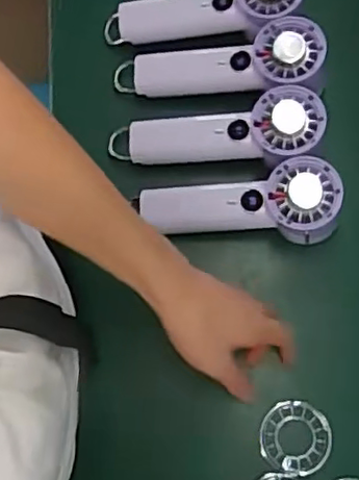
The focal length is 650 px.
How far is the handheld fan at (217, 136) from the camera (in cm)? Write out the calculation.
Edges: (109, 155), (325, 104)
Actual size ≈ 19.6 cm
Size in pixels = sqrt((325 - 109)^2 + (155 - 104)^2) = 222 px
Distance = focal length * actual size / size in pixels = 650 * 19.6 / 222 = 57.4 cm
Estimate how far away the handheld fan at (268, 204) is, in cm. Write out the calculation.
Edges: (137, 200), (343, 200)
Actual size ≈ 17.7 cm
Size in pixels = 343 - 137 = 206 px
Distance = focal length * actual size / size in pixels = 650 * 17.7 / 206 = 55.8 cm
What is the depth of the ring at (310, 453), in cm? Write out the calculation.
Edges: (295, 400), (295, 476)
Actual size ≈ 6.4 cm
Size in pixels = 476 - 400 = 76 px
Distance = focal length * actual size / size in pixels = 650 * 6.4 / 76 = 54.7 cm
